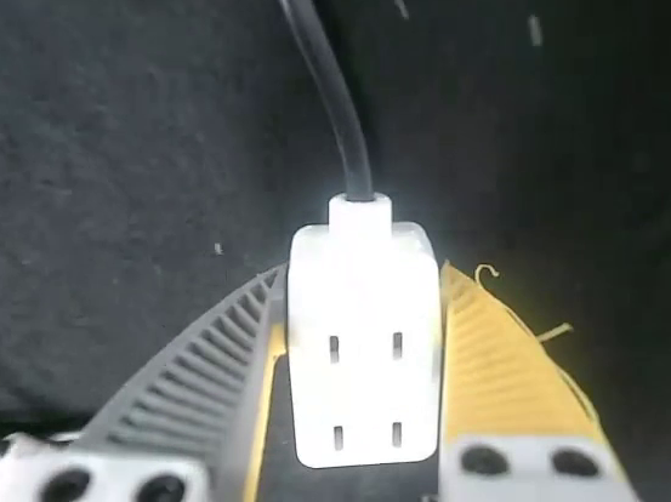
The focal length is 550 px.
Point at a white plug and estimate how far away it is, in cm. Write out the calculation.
Pixel: (364, 311)
Opposite edges: (360, 203), (368, 464)
Apparent size = sqrt((368 - 360)^2 + (464 - 203)^2) = 261 px
Real size: about 5.7 cm
Distance = focal length * real size / apparent size = 550 * 5.7 / 261 = 12.0 cm
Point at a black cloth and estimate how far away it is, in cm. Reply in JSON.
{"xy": [591, 163], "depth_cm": 11.2}
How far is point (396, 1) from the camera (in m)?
0.090
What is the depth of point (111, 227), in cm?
11.4
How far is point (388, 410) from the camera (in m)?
0.117
